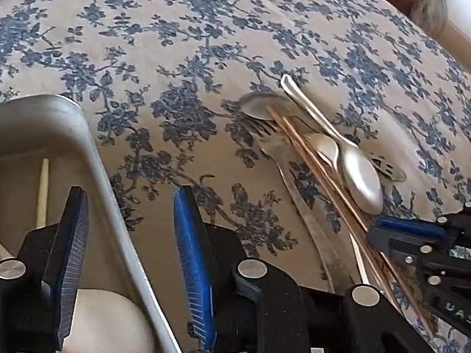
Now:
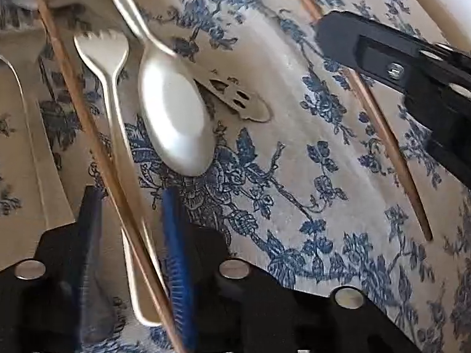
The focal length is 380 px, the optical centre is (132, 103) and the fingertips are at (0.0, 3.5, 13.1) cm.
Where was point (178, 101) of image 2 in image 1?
[367, 173]
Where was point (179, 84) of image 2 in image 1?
[365, 163]
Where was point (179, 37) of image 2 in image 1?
[348, 133]
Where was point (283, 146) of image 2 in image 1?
[414, 193]
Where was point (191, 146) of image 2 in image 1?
[376, 197]
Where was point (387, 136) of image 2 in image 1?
[466, 181]
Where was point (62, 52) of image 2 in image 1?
[302, 150]
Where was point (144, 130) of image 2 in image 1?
[349, 191]
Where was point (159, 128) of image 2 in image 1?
[361, 189]
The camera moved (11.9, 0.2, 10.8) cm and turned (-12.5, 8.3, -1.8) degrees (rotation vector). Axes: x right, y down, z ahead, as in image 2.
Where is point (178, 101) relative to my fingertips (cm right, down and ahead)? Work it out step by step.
In image 1: (367, 173)
Lens distortion: too large to triangulate
Estimated depth ≈ 16.6 cm
Right of the camera = (x − centre x) × depth ÷ focal length = (178 − 132) × 16.6 ÷ 380 = 2.0 cm
Down from the camera = (y − centre y) × depth ÷ focal length = (101 − 103) × 16.6 ÷ 380 = -0.1 cm
From the fingertips = (right, down, depth) − fingertips = (2.0, -0.1, 16.6) − (0.0, 3.5, 13.1) = (2.0, -3.6, 3.5) cm
Would closing now pinch that exact spot? no
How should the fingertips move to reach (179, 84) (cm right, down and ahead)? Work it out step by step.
In image 1: (365, 163)
Lens distortion: too large to triangulate
Estimated depth ≈ 16.9 cm
Right of the camera = (x − centre x) × depth ÷ focal length = (179 − 132) × 16.9 ÷ 380 = 2.1 cm
Down from the camera = (y − centre y) × depth ÷ focal length = (84 − 103) × 16.9 ÷ 380 = -0.8 cm
From the fingertips = (right, down, depth) − fingertips = (2.1, -0.8, 16.9) − (0.0, 3.5, 13.1) = (2.1, -4.3, 3.8) cm
Would closing now pinch that exact spot? no
